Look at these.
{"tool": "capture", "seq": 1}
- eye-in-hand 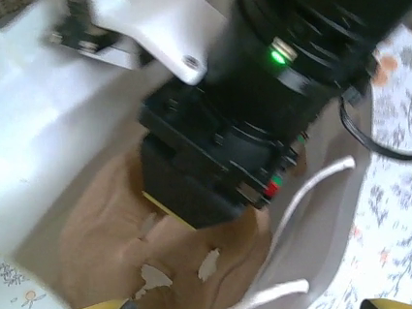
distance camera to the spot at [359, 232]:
0.426 meters
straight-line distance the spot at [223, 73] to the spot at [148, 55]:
0.050 meters
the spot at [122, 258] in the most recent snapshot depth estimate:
0.217 meters
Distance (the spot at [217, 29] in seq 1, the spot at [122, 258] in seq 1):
0.134 meters
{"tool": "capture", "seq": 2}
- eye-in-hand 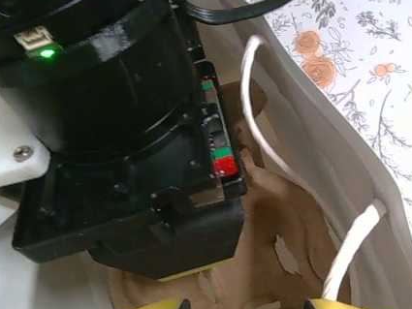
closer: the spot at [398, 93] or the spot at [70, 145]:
the spot at [70, 145]
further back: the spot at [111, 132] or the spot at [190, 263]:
the spot at [190, 263]
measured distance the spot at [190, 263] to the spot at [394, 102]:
0.289 meters
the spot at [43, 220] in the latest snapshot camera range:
0.112 meters
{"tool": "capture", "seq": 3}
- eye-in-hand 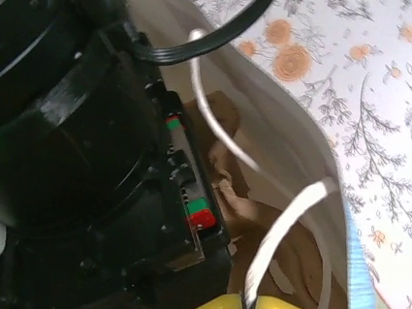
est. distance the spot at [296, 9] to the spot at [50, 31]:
0.371 meters
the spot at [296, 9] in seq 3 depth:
0.402 meters
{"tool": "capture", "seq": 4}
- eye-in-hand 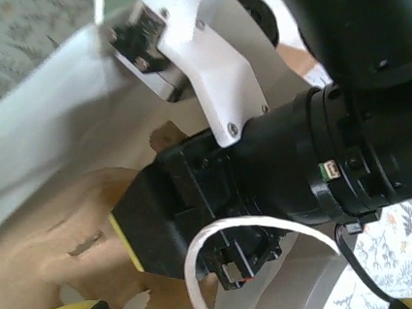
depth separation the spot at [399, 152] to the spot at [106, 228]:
0.090 meters
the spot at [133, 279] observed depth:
0.216 meters
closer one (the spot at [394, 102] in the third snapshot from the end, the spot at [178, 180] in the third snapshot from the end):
the spot at [178, 180] in the third snapshot from the end
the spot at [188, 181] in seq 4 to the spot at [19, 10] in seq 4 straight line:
0.418 meters
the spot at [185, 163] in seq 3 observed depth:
0.108 meters
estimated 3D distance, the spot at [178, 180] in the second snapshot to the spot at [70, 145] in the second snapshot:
0.035 meters
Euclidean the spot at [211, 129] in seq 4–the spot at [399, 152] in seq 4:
0.077 meters
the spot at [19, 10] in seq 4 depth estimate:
0.464 meters
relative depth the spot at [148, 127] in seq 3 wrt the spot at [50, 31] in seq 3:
0.032 meters
